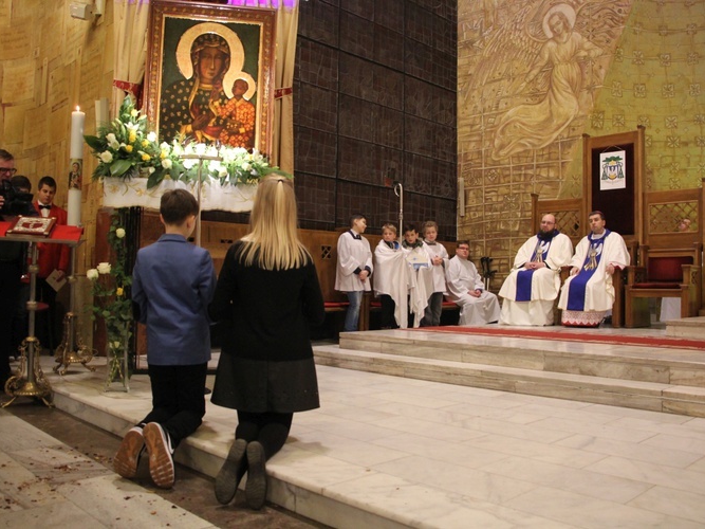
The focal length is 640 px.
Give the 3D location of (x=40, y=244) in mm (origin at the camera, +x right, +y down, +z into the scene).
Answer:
(-3083, -193, 6312)

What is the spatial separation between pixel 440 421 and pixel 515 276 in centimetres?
448

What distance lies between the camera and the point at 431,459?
280 cm

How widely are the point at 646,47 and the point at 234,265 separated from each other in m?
9.24

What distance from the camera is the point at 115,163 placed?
14.3 feet

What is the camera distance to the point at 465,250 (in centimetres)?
970

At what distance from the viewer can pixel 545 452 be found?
296cm

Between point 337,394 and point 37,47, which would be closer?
point 337,394

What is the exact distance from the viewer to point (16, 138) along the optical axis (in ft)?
25.5

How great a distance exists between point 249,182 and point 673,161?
23.9 feet

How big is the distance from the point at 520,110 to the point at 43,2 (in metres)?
7.16

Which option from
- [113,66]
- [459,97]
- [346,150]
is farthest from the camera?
[459,97]

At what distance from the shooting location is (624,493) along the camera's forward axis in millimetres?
2375

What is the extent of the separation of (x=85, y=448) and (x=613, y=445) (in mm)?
2662

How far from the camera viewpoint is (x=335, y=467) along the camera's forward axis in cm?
263

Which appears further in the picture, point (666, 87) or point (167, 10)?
point (666, 87)

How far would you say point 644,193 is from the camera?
7.69 metres

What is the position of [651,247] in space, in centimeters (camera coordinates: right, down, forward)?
(350, -20, 759)

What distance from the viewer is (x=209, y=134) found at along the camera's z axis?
5.56 metres

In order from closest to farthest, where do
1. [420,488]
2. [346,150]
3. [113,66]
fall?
[420,488], [113,66], [346,150]

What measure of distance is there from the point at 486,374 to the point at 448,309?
4.91m

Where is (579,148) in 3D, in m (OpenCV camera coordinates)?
(3.52, -1.79, 10.02)

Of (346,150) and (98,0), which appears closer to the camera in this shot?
(98,0)
